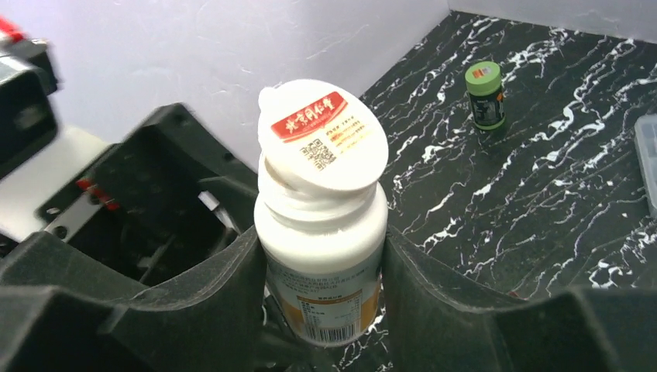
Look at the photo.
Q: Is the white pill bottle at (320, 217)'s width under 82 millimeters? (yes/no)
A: Yes.
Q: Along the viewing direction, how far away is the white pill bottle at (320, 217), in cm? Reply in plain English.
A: The white pill bottle at (320, 217) is at a depth of 10.2 centimeters.
